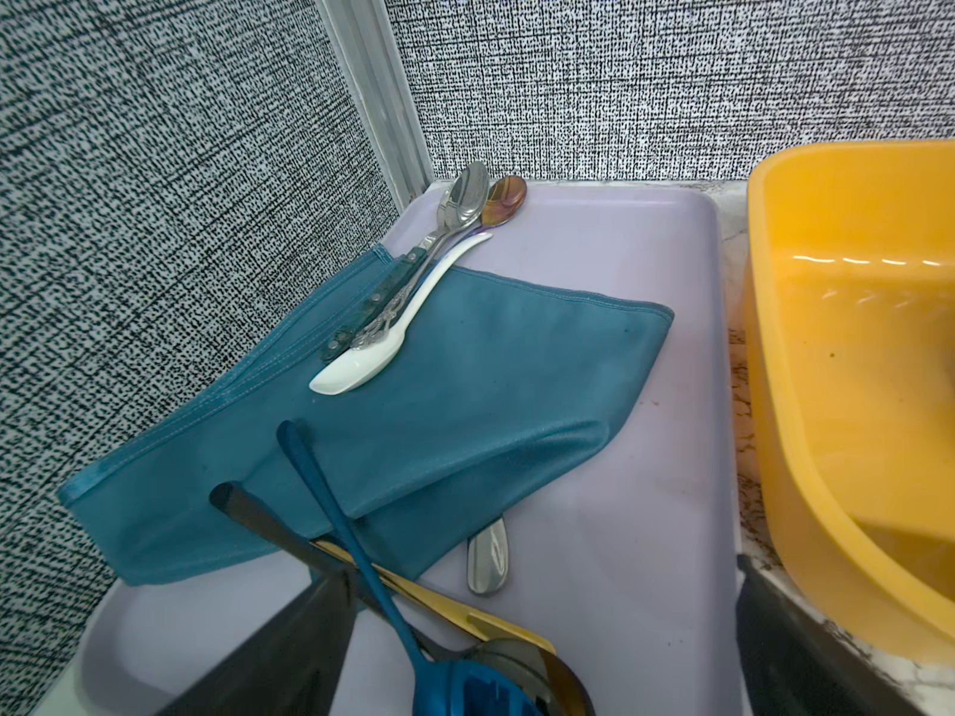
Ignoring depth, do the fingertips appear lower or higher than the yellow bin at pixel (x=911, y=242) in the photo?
lower
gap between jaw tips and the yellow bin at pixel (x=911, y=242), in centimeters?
roughly 30.3 centimeters
